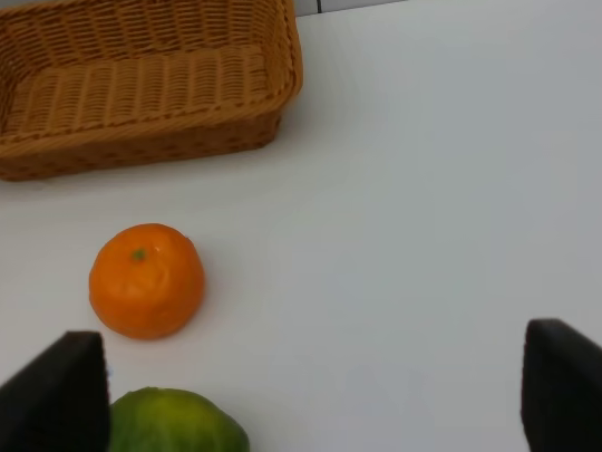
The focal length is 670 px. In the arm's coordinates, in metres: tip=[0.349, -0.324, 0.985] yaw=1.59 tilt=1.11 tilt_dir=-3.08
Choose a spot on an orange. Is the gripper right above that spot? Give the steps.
Orange: at (146, 281)
Going straight down, the gripper lands: below the image
Offset right in the image ≈ -0.112 m
Offset up in the image ≈ 0.171 m
Image right, in the arm's axes = (cos(yaw), sin(yaw)) = (cos(1.59), sin(1.59)) = (-0.019, 1.000)
Image up, in the arm's axes = (-sin(yaw), cos(yaw)) = (-1.000, -0.019)
Move = offset right * image right + offset up * image up = -0.112 * (-0.019, 1.000) + 0.171 * (-1.000, -0.019) = (-0.169, -0.115) m
New position = tip + move = (0.349, -0.324) + (-0.169, -0.115) = (0.180, -0.439) m
Distance to move = sqrt((-0.169)^2 + (-0.115)^2) = 0.204 m
Lined up (within 0.02 m)? 0.204 >= 0.02, so no
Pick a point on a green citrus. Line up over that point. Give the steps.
Green citrus: at (176, 421)
Going straight down, the gripper lands: below the image
Offset right in the image ≈ -0.078 m
Offset up in the image ≈ 0.074 m
Image right, in the arm's axes = (cos(yaw), sin(yaw)) = (cos(1.59), sin(1.59)) = (-0.019, 1.000)
Image up, in the arm's axes = (-sin(yaw), cos(yaw)) = (-1.000, -0.019)
Move = offset right * image right + offset up * image up = -0.078 * (-0.019, 1.000) + 0.074 * (-1.000, -0.019) = (-0.073, -0.079) m
New position = tip + move = (0.349, -0.324) + (-0.073, -0.079) = (0.276, -0.403) m
Distance to move = sqrt((-0.073)^2 + (-0.079)^2) = 0.108 m
Lined up before the move (within 0.02 m)? 0.108 >= 0.02, so no
